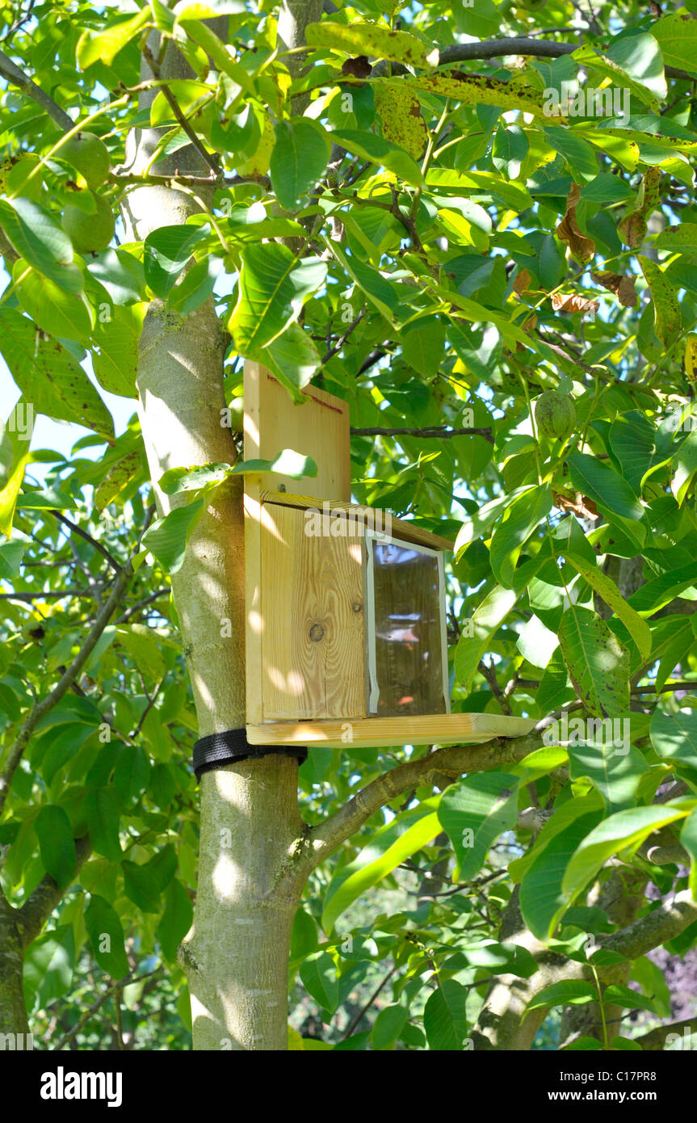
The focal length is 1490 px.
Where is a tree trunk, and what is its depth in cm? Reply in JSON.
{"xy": [218, 661], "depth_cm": 130.3}
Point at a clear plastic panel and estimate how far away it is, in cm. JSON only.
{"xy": [405, 631], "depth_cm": 141.3}
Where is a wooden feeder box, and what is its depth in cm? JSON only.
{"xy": [339, 596], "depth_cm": 135.3}
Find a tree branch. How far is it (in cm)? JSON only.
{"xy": [522, 49], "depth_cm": 136.7}
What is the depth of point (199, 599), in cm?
131.6
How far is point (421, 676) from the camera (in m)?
1.393
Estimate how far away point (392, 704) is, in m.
1.372
